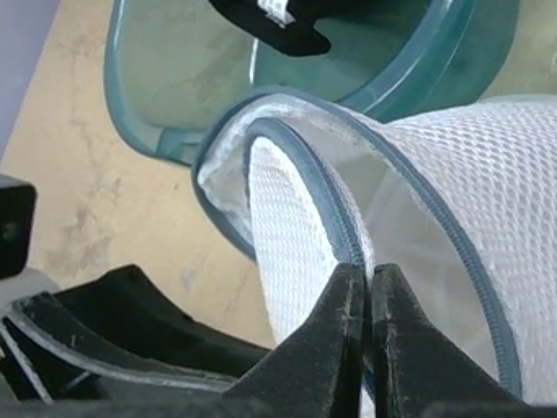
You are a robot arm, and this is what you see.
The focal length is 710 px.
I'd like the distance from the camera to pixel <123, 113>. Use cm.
Approximately 39cm.
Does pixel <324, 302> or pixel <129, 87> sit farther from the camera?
Pixel <129, 87>.
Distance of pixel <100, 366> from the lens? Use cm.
Approximately 27cm.
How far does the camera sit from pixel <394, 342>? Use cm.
Approximately 10cm.
